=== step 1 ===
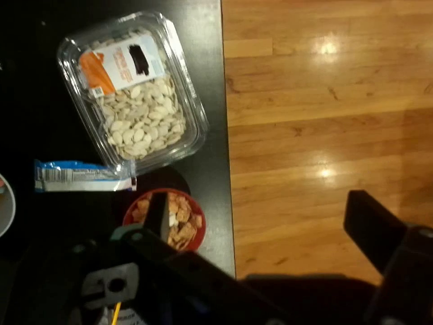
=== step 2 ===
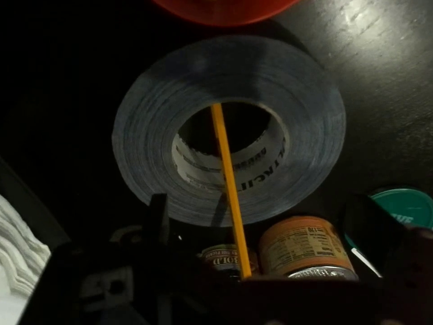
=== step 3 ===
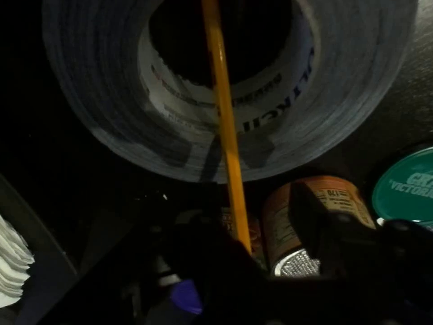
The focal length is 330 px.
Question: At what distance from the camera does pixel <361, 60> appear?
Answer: 0.147 m

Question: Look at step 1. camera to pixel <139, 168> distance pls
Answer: 0.467 m

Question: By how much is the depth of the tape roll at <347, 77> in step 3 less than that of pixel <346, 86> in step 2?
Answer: 0.103 m

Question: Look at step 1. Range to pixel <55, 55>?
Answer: 0.424 m

